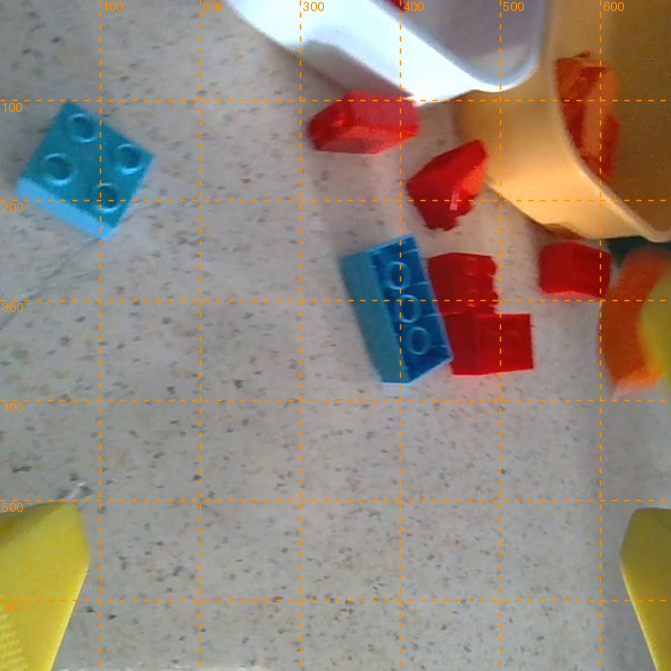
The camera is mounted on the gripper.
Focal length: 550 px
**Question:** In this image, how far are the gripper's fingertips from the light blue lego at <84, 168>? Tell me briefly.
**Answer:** From the fingertips, the distance to the light blue lego at <84, 168> comes to 14.7 cm.

